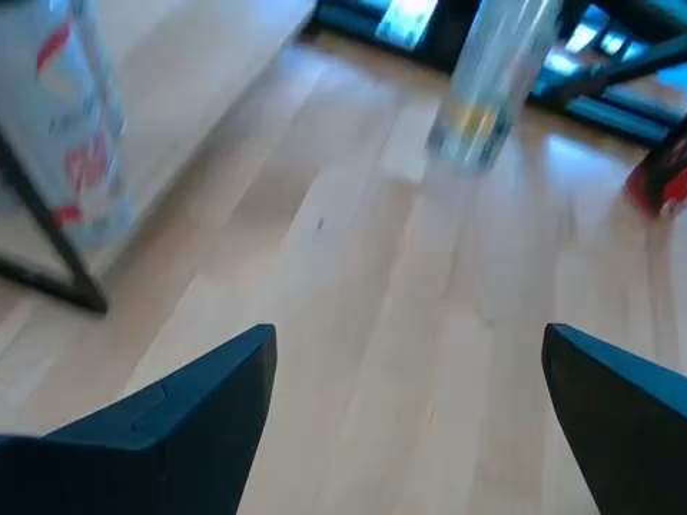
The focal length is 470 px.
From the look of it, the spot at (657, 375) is 7.4cm from the camera.
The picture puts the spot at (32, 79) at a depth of 20.1cm.
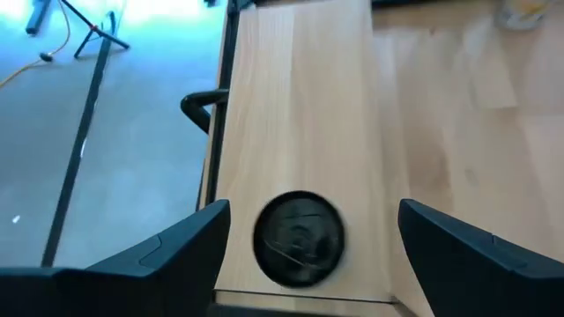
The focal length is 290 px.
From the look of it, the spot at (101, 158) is 149.4cm from the camera.
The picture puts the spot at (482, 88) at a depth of 37.2cm.
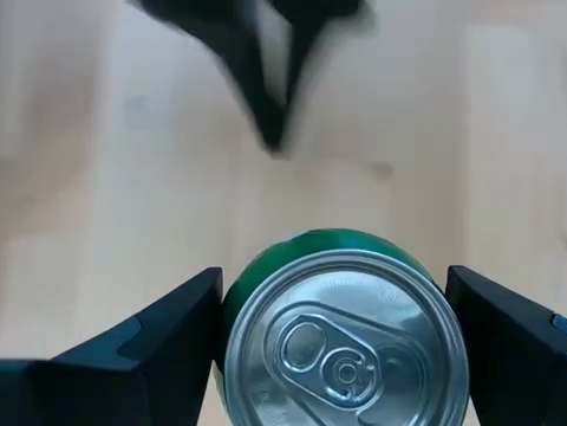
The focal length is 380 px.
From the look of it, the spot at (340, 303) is 7.7cm from the camera.
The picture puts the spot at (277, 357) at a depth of 7.7cm.
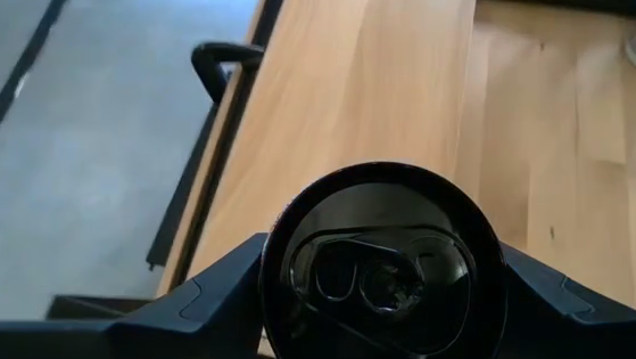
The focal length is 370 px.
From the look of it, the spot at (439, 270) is 8.1cm from the camera.
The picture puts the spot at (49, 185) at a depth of 127.2cm.
